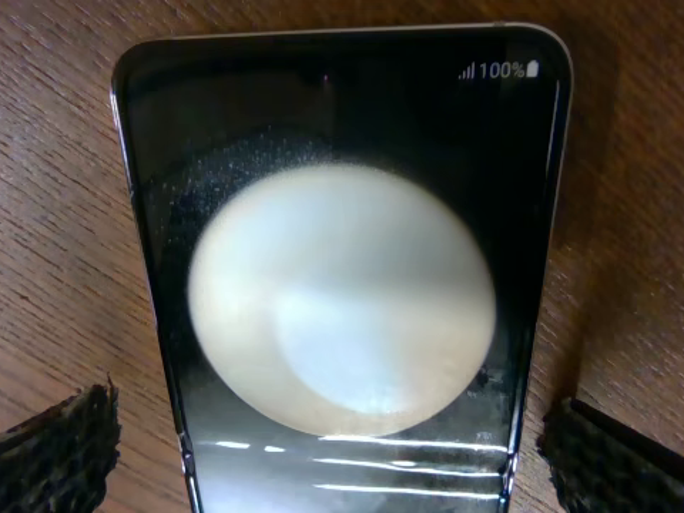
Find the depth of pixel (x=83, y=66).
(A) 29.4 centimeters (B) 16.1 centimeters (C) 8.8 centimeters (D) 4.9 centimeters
C
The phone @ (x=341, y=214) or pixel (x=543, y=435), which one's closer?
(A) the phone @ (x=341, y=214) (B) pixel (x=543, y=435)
A
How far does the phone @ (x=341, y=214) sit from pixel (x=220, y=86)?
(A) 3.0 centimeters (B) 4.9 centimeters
A
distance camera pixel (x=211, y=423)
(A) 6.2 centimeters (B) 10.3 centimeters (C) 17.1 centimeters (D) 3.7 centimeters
B
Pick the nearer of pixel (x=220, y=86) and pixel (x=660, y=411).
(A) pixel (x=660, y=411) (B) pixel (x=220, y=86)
B
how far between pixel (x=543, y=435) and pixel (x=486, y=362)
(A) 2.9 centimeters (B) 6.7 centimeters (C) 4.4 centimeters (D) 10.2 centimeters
A
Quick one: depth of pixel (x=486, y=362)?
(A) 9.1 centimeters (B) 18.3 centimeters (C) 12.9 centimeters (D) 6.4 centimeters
A
